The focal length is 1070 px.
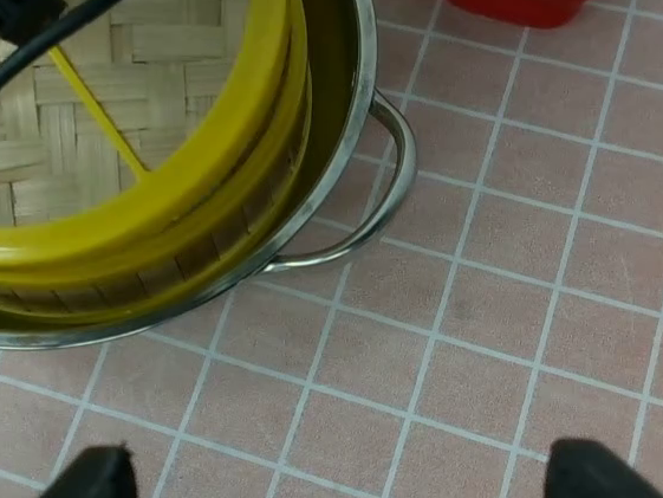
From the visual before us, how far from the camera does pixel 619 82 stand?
21.48 inches

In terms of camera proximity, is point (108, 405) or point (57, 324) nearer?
point (57, 324)

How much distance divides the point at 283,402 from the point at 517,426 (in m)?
0.105

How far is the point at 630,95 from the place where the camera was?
1.781 feet

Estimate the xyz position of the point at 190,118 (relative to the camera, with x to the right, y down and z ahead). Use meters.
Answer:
(-0.059, -0.054, 0.444)

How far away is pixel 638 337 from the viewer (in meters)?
0.493

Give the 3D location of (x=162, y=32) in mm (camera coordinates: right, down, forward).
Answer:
(-72, -92, 454)

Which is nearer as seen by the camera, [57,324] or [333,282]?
[57,324]

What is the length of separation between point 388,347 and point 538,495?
92 mm

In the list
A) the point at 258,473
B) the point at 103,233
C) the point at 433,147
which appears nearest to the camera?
the point at 103,233

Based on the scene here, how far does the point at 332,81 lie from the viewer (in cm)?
48.3

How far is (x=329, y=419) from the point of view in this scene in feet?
1.595

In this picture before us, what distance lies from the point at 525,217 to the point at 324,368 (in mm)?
122

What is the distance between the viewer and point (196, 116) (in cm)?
44.5

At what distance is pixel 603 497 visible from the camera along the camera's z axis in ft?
0.327

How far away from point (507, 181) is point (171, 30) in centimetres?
18.1

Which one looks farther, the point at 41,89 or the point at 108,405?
the point at 108,405

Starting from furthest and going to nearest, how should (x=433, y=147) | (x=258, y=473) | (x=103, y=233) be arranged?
(x=433, y=147) → (x=258, y=473) → (x=103, y=233)

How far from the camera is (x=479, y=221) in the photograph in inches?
20.47

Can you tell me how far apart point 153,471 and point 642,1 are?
343 millimetres

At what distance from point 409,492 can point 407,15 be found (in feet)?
0.819

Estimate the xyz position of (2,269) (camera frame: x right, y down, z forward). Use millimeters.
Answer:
(-131, 8, 426)

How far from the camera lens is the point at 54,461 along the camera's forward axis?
1.592 ft
